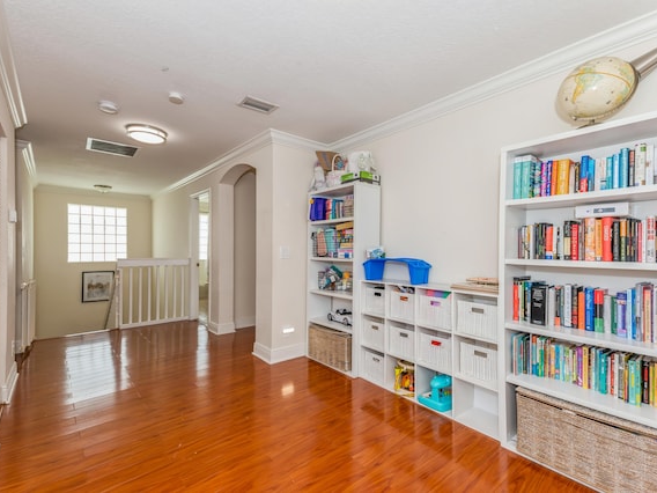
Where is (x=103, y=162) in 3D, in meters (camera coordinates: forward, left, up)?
(4.67, 3.24, 1.21)

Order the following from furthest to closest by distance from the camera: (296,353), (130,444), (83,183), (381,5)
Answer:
(83,183), (296,353), (130,444), (381,5)

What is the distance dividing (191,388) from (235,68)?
2.53m

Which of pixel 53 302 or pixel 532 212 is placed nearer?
pixel 532 212

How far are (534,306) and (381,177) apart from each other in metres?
1.78

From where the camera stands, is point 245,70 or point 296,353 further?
point 296,353

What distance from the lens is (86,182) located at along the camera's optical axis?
5991 millimetres

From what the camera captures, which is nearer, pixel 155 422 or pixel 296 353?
pixel 155 422

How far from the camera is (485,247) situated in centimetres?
250

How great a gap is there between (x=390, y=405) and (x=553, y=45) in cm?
262

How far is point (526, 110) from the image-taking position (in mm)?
2310

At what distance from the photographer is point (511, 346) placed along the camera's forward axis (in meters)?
2.11

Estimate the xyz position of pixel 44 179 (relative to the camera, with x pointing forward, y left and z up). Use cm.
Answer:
(587, 517, 121)

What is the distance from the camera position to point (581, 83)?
1.77 meters

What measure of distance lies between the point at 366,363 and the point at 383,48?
2495 millimetres

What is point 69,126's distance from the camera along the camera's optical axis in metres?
3.24

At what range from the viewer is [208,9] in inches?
65.7

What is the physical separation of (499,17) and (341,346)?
268 centimetres

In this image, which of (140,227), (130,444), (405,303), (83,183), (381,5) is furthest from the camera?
(140,227)

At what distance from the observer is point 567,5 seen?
66.8 inches

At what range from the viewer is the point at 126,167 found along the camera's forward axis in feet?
16.2

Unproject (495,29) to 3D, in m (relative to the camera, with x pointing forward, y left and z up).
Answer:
(1.88, -0.92, 1.20)

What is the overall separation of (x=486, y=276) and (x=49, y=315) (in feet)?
26.1
